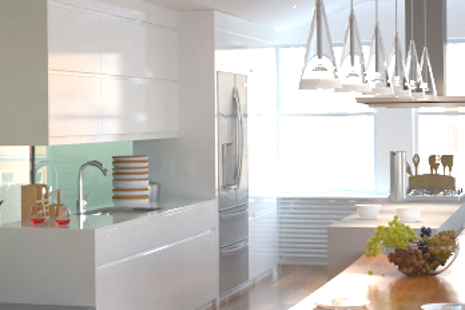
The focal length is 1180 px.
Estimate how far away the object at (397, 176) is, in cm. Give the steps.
Endpoints: (398, 150), (398, 201)
True span: about 36.1 cm
Apparent span = 201 - 150 = 51 px
Distance from the camera = focal length * true span / apparent span = 1180 * 36.1 / 51 = 835.3 cm
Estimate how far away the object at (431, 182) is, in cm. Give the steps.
Endpoints: (407, 182), (455, 182)
True span: about 36.8 cm
Apparent span = 455 - 407 = 48 px
Distance from the camera = focal length * true span / apparent span = 1180 * 36.8 / 48 = 904.7 cm
